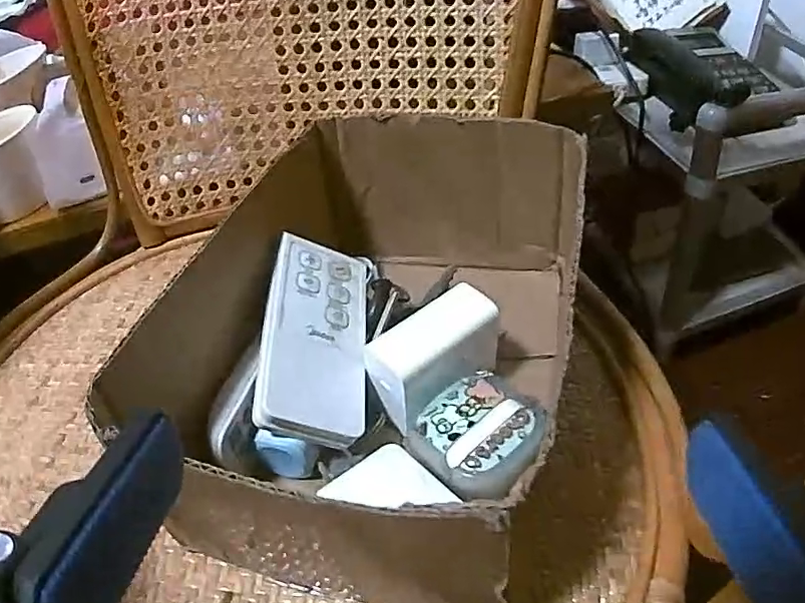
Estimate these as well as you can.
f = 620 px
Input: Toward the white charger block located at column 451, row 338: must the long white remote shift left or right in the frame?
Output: right
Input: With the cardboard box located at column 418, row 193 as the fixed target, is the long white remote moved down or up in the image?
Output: up
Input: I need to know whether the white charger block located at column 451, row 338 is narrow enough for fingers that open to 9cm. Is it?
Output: yep
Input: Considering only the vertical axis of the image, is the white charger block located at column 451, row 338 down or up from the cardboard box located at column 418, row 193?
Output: down
